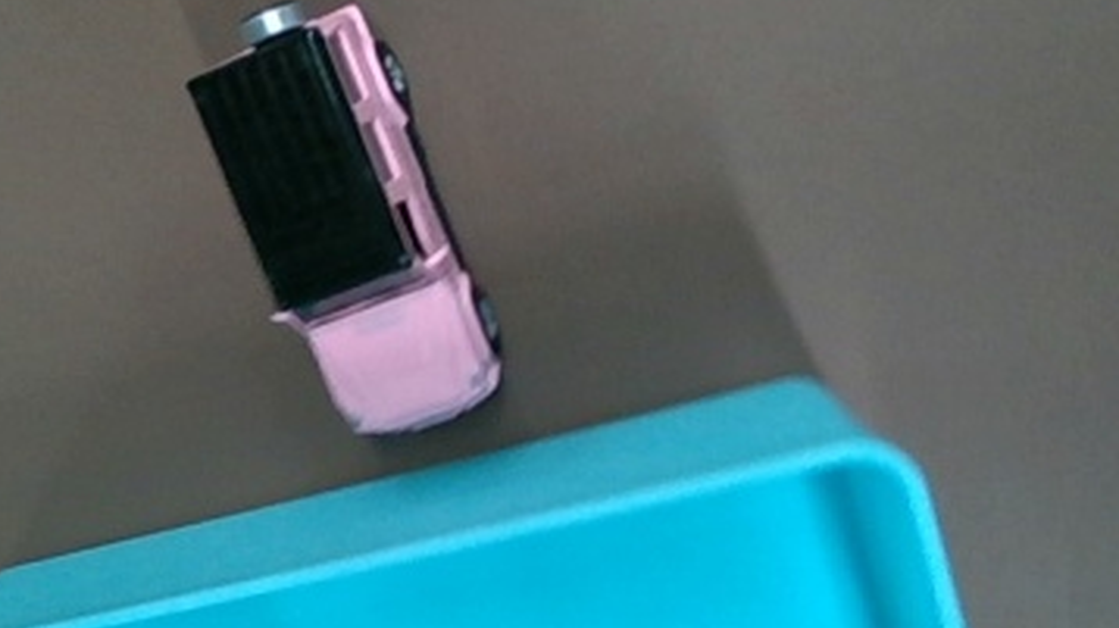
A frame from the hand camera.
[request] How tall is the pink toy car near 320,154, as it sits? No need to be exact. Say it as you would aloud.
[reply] Five centimetres
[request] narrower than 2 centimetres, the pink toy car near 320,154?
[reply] Nope
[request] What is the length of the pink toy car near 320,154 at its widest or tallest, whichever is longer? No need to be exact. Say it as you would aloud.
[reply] Thirteen centimetres
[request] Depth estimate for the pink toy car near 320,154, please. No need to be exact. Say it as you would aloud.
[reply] Thirty-four centimetres
